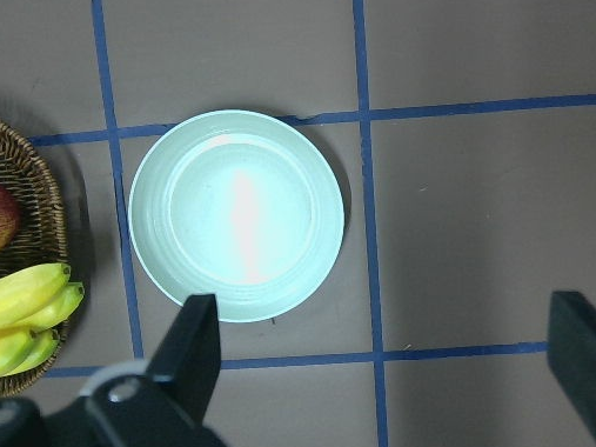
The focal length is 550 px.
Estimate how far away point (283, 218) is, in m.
0.519
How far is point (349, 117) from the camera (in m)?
0.510
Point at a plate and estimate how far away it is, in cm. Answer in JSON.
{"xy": [235, 211], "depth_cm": 51.9}
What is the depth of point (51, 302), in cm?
46.1
